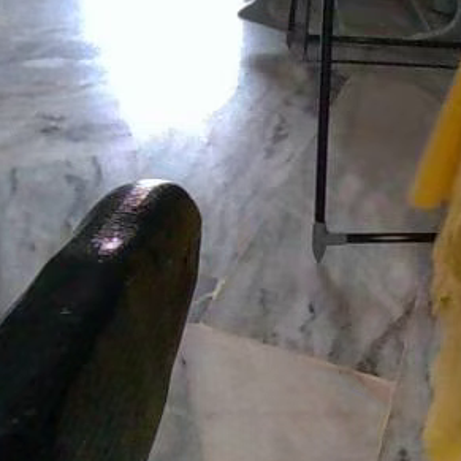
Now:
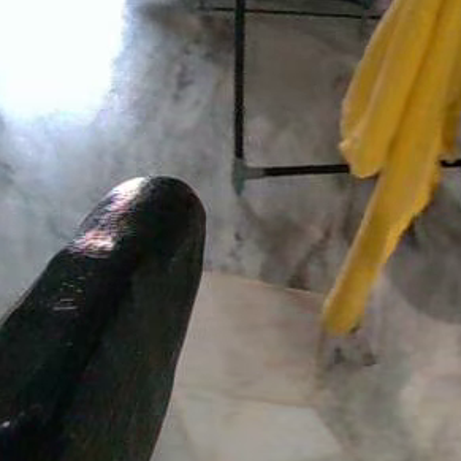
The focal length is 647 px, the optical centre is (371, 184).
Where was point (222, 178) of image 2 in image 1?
[303, 242]
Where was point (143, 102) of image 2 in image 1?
[236, 156]
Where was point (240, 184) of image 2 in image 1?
[320, 250]
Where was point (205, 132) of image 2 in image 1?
[292, 190]
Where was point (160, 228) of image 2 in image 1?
on the gripper
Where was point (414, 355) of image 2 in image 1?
out of view
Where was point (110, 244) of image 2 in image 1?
on the gripper
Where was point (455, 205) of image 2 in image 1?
out of view
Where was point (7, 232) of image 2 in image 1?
hidden
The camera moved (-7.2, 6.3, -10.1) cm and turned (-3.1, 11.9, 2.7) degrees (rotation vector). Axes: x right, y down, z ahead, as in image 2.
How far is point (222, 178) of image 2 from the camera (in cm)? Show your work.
In image 1: (303, 242)
Lens distortion: small
Without the rotation = (303, 242) rotated by (3.1, -11.9, -2.7) degrees = (165, 215)
Disparity in x = 165 − 222 = -57 px
Pixels from centre = 165 − 371 = -206 px
Depth = (focal length × move right − pixels from centre × move ahead) ÷ disparity = (647 × (-7.2) − (-206) × (-10.1)) ÷ (-57) = (-4658.4 − 2080.6) ÷ (-57) = -6739 ÷ (-57) = 118.2 cm
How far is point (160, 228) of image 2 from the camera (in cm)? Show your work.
In image 1: it moves with the camera, so can't triangulate
Depth by eye ≈ 8.3 cm
